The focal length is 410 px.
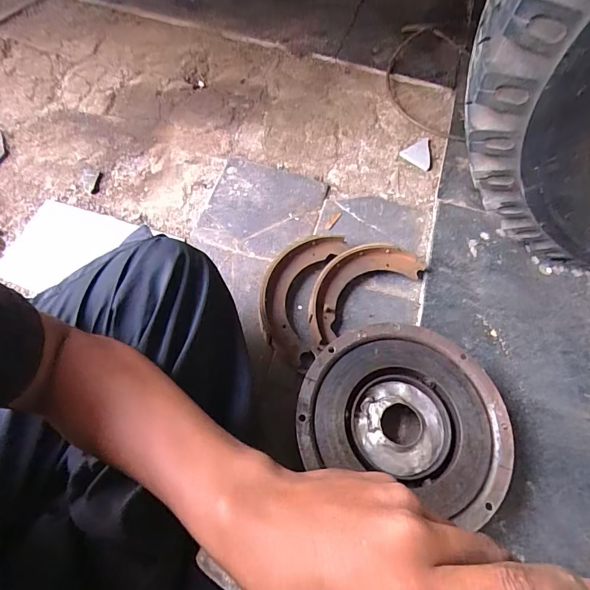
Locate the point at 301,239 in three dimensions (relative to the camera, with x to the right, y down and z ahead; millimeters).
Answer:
(11, -92, 676)

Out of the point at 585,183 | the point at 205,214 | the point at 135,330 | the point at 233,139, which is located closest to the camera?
the point at 135,330

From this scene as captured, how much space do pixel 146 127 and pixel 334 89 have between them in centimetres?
38.3

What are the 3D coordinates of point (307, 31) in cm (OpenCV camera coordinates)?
(2.8, -61.3, 94.2)

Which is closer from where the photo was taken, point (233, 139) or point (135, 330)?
point (135, 330)

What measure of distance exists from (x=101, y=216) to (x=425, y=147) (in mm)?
629

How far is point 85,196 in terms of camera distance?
709 mm

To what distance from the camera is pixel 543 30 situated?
15.20 inches

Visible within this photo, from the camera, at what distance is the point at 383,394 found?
1.788ft

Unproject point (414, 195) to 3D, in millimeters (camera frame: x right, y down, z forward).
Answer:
(228, -189, 773)

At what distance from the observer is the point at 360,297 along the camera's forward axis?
25.76 inches

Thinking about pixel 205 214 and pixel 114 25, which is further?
pixel 114 25

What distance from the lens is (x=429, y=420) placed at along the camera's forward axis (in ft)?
1.75

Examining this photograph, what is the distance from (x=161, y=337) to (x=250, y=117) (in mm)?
530

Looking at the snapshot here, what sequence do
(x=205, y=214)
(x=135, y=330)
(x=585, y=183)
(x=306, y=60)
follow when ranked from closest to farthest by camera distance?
(x=135, y=330)
(x=585, y=183)
(x=205, y=214)
(x=306, y=60)

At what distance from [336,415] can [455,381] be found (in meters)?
0.17

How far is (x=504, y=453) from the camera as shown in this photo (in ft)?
1.64

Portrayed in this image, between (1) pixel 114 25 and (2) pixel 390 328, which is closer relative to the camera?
(2) pixel 390 328

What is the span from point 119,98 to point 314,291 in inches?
22.73

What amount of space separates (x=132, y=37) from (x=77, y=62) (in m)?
0.14

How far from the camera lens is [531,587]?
17.3 cm

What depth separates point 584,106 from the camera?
0.44 m

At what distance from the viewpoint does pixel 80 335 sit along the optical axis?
0.34 m
